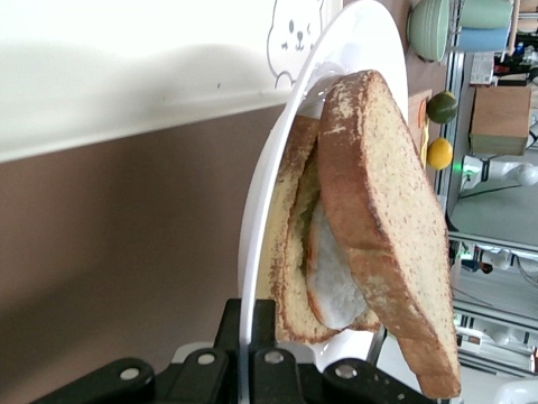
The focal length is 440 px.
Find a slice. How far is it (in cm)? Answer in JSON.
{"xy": [383, 212], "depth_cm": 16.9}
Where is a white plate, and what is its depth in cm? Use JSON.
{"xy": [361, 40], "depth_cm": 22.6}
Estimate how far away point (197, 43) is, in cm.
25.2
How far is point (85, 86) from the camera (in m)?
0.187
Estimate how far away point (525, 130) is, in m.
2.541
